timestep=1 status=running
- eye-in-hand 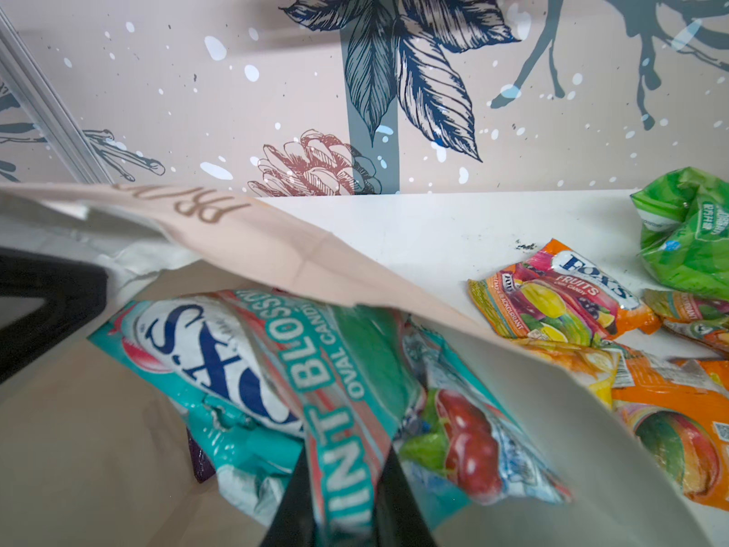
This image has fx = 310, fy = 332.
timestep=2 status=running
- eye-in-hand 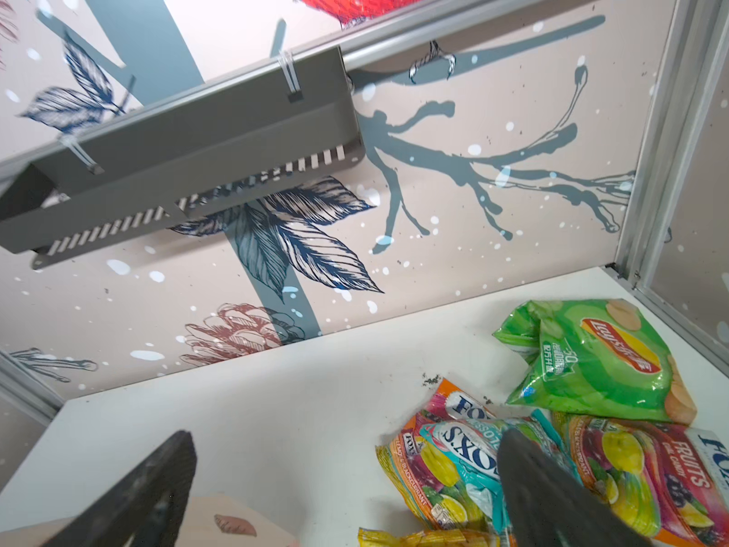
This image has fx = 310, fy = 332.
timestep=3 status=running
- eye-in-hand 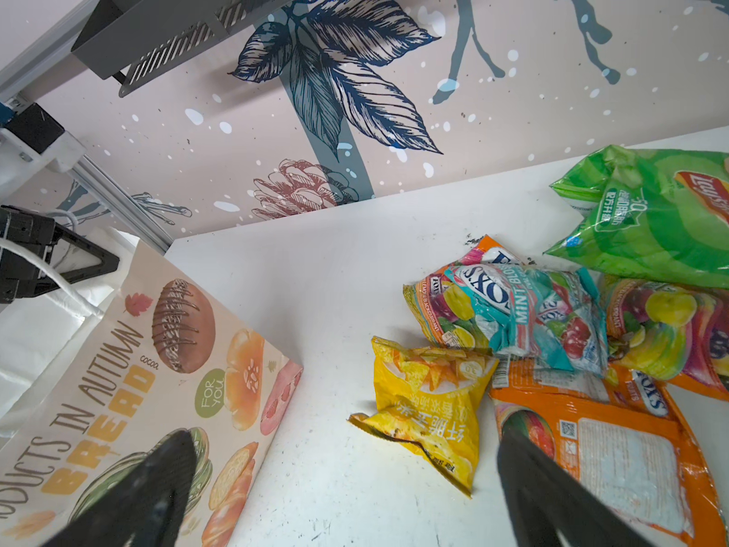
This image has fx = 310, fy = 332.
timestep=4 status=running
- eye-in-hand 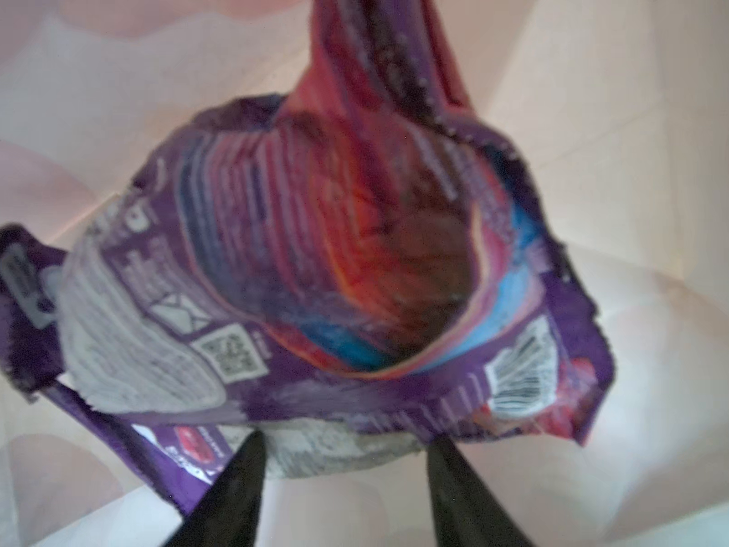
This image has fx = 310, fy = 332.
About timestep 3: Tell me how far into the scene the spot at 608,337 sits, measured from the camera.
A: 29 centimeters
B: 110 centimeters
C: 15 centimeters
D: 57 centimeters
A: 29 centimeters
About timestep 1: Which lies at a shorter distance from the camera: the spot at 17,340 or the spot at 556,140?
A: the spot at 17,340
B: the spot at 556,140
A: the spot at 17,340
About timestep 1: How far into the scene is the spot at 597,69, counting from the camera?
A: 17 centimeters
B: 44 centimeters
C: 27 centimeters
B: 44 centimeters
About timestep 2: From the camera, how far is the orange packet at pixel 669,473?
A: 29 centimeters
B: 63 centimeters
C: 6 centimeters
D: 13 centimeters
A: 29 centimeters
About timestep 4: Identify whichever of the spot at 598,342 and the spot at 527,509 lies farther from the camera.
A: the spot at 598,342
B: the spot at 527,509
B: the spot at 527,509
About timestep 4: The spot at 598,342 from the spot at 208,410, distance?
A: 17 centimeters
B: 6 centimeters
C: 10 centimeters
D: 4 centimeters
C: 10 centimeters
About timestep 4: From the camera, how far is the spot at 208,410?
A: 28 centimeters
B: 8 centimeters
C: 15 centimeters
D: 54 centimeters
B: 8 centimeters
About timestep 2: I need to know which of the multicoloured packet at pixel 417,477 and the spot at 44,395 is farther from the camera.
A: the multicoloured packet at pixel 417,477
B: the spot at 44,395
B: the spot at 44,395
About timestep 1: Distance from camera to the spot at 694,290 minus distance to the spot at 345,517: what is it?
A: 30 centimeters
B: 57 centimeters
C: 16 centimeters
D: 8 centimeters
A: 30 centimeters
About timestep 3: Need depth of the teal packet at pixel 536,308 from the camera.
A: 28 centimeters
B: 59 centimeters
A: 28 centimeters
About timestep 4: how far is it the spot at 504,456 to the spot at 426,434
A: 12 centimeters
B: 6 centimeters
B: 6 centimeters
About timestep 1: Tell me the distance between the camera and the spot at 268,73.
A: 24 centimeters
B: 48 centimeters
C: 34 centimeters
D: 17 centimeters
B: 48 centimeters
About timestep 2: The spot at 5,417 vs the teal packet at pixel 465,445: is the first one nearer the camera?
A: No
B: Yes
A: No
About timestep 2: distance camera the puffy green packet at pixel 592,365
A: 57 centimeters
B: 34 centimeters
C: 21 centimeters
B: 34 centimeters
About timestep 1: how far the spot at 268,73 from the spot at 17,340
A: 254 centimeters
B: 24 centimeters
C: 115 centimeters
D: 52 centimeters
D: 52 centimeters
